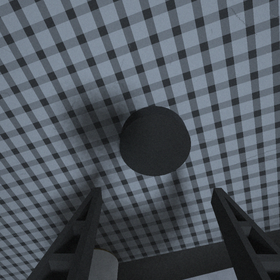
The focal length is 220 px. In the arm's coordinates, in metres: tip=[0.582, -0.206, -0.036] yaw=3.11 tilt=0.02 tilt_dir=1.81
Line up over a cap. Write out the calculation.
Cap: at (154, 141)
Going straight down, the gripper lands at: (152, 145)
Error right in the picture ≈ 0.002 m
Error up in the picture ≈ 0.003 m
Picture right, in the arm's axes = (cos(yaw), sin(yaw)) = (cos(3.11), sin(3.11)) = (-1.000, 0.032)
Picture up, in the arm's axes = (-sin(yaw), cos(yaw)) = (-0.032, -1.000)
Move = error right × picture right + error up × picture up = 0.002 × (-1.000, 0.032) + 0.003 × (-0.032, -1.000) = (-0.002, -0.003) m
Goal = tip + move = (0.582, -0.206) + (-0.002, -0.003) = (0.580, -0.209) m
Length of the move = √((-0.002)² + (-0.003)²) = 0.004 m
Lined up before moving (within 0.02 m)? 0.004 < 0.02, so yes
